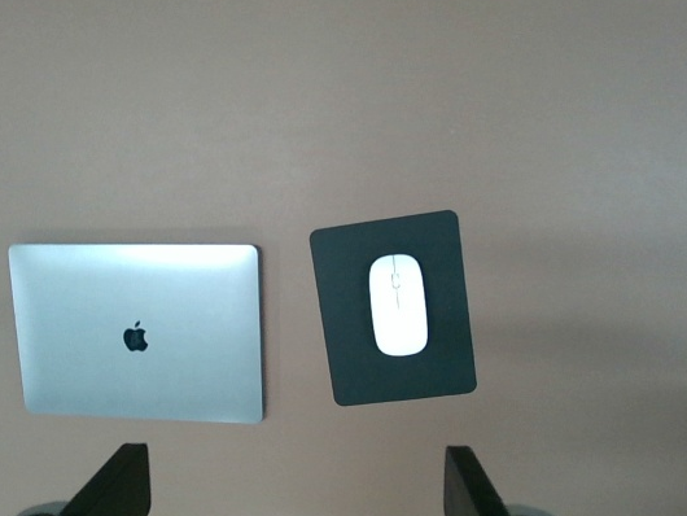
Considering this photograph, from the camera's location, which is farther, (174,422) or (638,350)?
(174,422)

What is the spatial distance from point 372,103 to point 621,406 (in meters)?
0.434

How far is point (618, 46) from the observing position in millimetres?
525

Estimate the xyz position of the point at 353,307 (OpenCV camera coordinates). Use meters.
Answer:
(0.010, 0.057, 0.568)

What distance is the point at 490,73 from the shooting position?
1.756 ft

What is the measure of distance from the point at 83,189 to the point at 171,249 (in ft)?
0.416

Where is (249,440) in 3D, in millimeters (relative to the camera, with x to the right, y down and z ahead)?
(-114, 220, 593)

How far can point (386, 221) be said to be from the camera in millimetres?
556

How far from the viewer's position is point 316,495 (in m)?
0.594

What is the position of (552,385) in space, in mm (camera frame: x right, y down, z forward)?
(235, 144, 563)

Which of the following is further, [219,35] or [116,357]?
[116,357]

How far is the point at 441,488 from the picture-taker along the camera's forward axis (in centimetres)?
58.3

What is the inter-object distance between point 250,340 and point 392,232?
201 mm

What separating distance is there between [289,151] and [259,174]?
4.2 cm

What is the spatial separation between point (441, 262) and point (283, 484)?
0.327 metres

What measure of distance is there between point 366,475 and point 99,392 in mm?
338

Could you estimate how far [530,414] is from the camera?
56.8 cm

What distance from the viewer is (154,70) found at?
0.557m

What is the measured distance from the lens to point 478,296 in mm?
558

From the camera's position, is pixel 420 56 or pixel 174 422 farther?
pixel 174 422

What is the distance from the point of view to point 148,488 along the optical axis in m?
0.150
